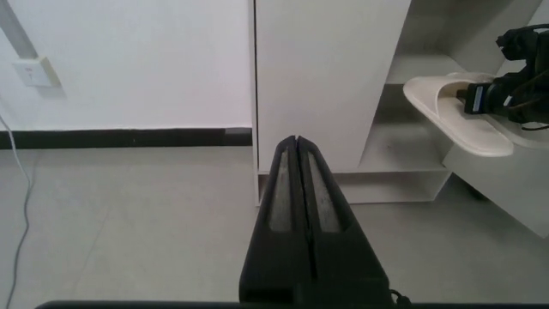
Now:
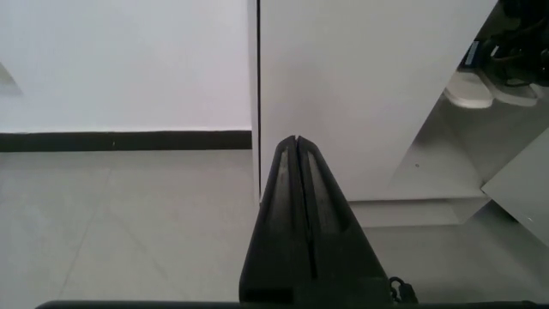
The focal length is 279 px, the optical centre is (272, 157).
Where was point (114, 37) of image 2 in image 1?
[143, 49]
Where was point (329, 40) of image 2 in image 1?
[302, 33]
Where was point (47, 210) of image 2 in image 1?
[78, 194]
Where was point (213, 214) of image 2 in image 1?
[219, 195]
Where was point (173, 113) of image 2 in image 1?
[186, 113]
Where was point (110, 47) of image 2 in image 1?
[139, 57]
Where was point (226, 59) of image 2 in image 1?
[231, 65]
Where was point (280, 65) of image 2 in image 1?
[271, 51]
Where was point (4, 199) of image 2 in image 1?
[42, 186]
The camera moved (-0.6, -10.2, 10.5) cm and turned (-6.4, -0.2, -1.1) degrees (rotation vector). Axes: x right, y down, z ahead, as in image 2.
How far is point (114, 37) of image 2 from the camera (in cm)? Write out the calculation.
Match in image 1: (143, 49)
Lens distortion: small
With the camera's turn undone = (143, 49) rotated by (6.4, 0.2, 1.1) degrees = (140, 9)
Parallax in y = 9 − 37 = -28 px
Pixels from centre = 9 − 157 = -148 px
Depth = (focal length × move down − pixels from centre × move ahead) ÷ parallax = (279 × (-10.2) − (-148) × 10.5) ÷ (-28) = (-2845.8 − (-1554)) ÷ (-28) = -1291.8 ÷ (-28) = 46.1 cm
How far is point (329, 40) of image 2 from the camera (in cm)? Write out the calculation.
Match in image 1: (302, 33)
Lens distortion: small
With the camera's turn undone = (302, 33) rotated by (6.4, 0.2, 1.1) degrees = (308, -6)
Parallax in y = -6 − 40 = -46 px
Pixels from centre = -6 − 157 = -163 px
Depth = (focal length × move down − pixels from centre × move ahead) ÷ parallax = (279 × (-10.2) − (-163) × 10.5) ÷ (-46) = (-2845.8 − (-1711.5)) ÷ (-46) = -1134.3 ÷ (-46) = 24.7 cm
